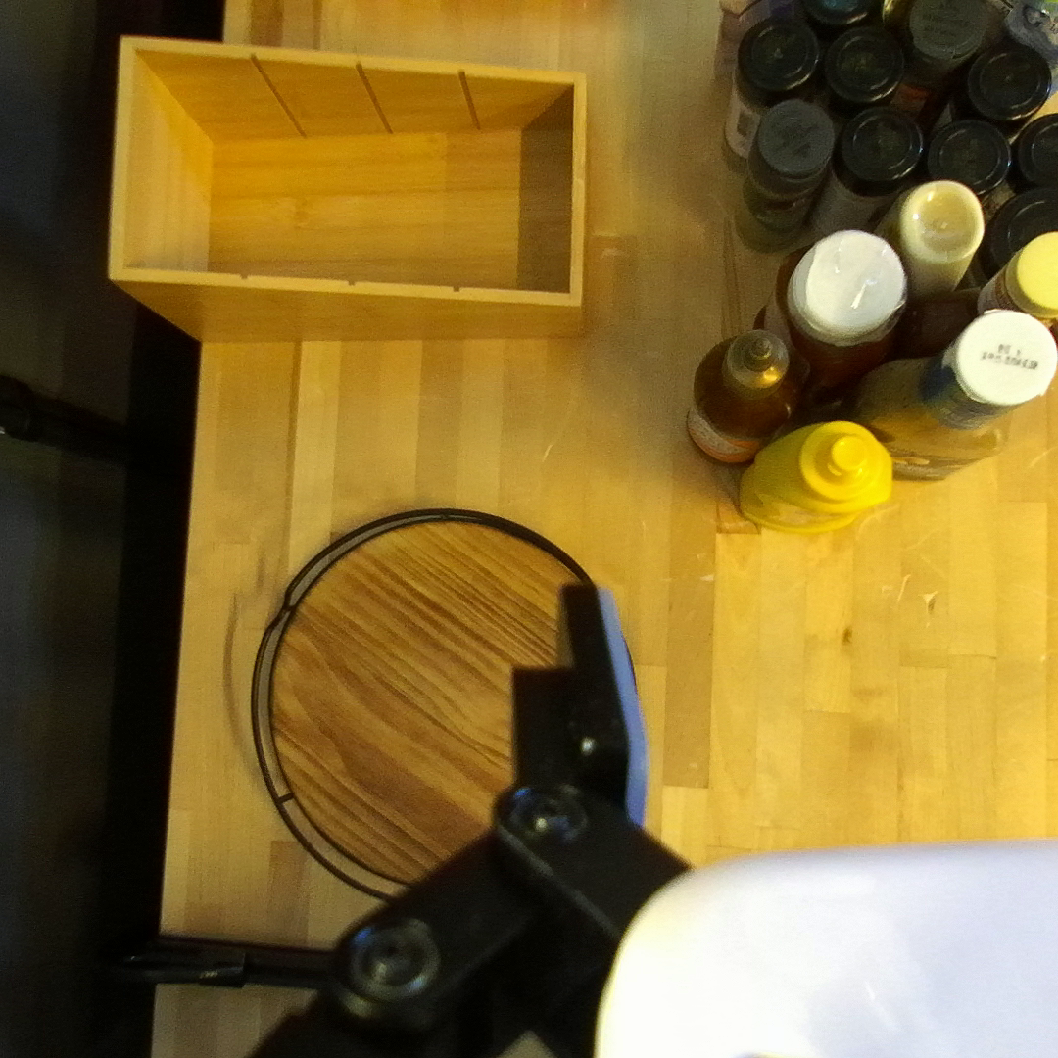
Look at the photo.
To place the wooden box at [348, 196] at the yellow bottle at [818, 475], the robot would have to move it horizontally to the right in the image.
To reach the round wooden tray at [419, 611], the yellow bottle would have to move horizontally in the image, toward the left.
the on-screen vertical direction for getting the white cap at [850, 277] to the round wooden tray at [419, 611] is down
Compared with the round wooden tray at [419, 611], the white cap at [850, 277] sits to the right in the photo.
